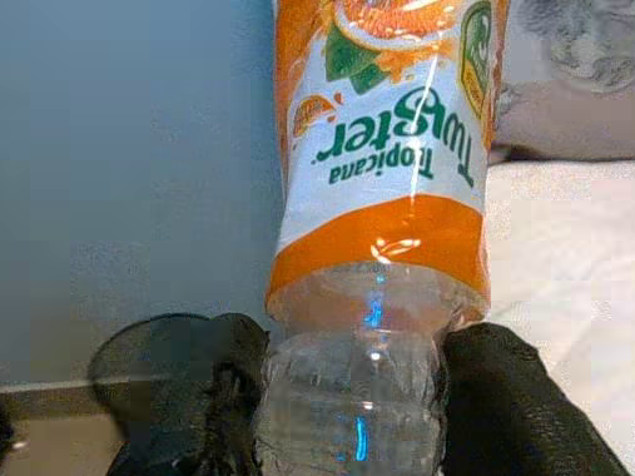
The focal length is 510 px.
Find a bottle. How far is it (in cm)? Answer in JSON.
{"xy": [387, 82], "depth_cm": 9.0}
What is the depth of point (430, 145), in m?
0.087
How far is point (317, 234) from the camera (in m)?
0.086
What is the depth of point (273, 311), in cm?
9.5
